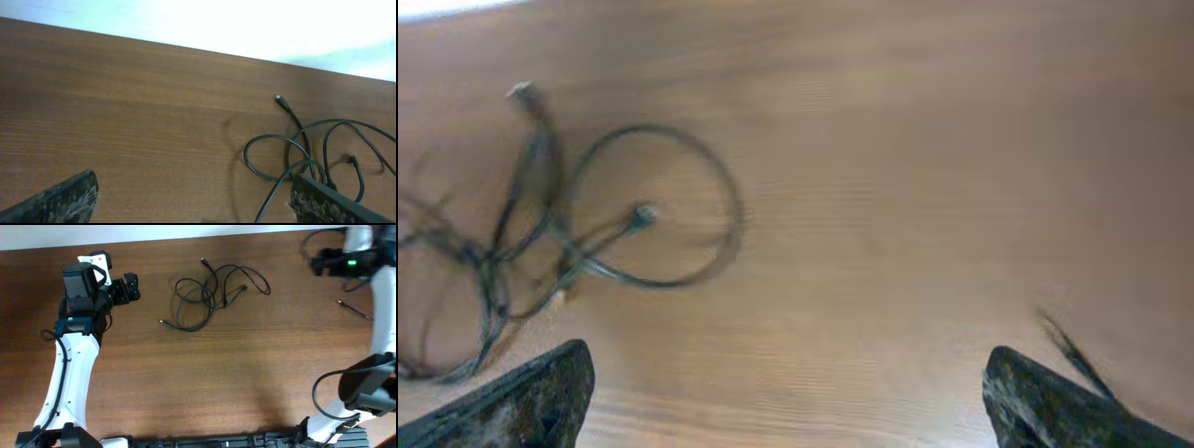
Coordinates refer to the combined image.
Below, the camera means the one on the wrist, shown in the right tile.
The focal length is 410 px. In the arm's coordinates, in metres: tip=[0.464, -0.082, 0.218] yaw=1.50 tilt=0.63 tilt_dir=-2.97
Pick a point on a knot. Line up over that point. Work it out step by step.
Knot: at (566, 255)
Going straight down, the gripper lands at: (844, 319)
Error right in the image ≈ -0.255 m
Error up in the image ≈ 0.052 m
Image right, in the arm's axes = (cos(yaw), sin(yaw)) = (cos(1.50), sin(1.50)) = (0.071, 0.997)
Image up, in the arm's axes = (-sin(yaw), cos(yaw)) = (-0.997, 0.071)
Move = error right · image right + error up · image up = -0.255 · (0.071, 0.997) + 0.052 · (-0.997, 0.071) = (-0.070, -0.251) m
New position = tip + move = (0.464, -0.082) + (-0.070, -0.251) = (0.394, -0.333) m
Length of the move = √((-0.070)² + (-0.251)²) = 0.261 m
Lined up already (within 0.02 m)? 0.261 ≥ 0.02, so no
